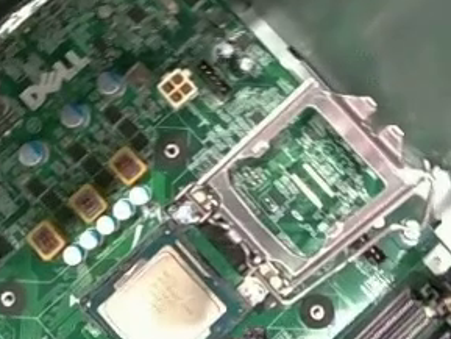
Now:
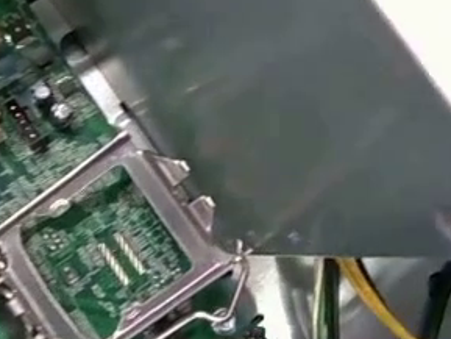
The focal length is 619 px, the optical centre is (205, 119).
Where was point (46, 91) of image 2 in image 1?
[230, 48]
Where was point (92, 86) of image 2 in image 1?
[263, 36]
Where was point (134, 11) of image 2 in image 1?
out of view
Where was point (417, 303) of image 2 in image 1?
out of view
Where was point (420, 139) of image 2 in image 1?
out of view
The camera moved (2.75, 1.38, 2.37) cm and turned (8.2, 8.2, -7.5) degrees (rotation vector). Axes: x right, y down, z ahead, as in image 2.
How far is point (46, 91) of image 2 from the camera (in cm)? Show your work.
Same point in image 1: (230, 48)
Lens distortion: small
Without the rotation = (230, 48) rotated by (-8.2, -8.2, 7.5) degrees = (145, 135)
Parallax in x = 145 - 46 = 99 px
Pixels from centre = 145 - 205 = -60 px
Depth = (focal length * move right - pixels from centre * move ahead) / parallax = (619 * 2.75 - (-60) * 2.37) / 99 = (1702.25 - (-142.2)) / 99 = 1844.45 / 99 = 18.6 cm
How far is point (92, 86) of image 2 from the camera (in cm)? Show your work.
Same point in image 1: (263, 36)
Lens distortion: small
Without the rotation = (263, 36) rotated by (-8.2, -8.2, 7.5) degrees = (179, 128)
Parallax in x = 179 - 92 = 87 px
Pixels from centre = 179 - 205 = -26 px
Depth = (focal length * move right - pixels from centre * move ahead) / parallax = (619 * 2.75 - (-26) * 2.37) / 87 = (1702.25 - (-61.62)) / 87 = 1763.87 / 87 = 20.3 cm
